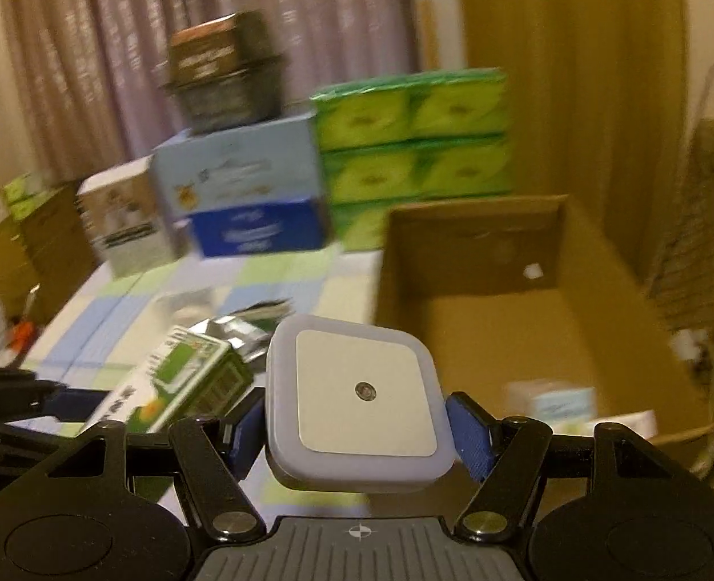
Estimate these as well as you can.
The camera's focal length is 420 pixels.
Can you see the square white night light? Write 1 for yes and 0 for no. 1
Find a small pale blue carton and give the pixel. (561,398)
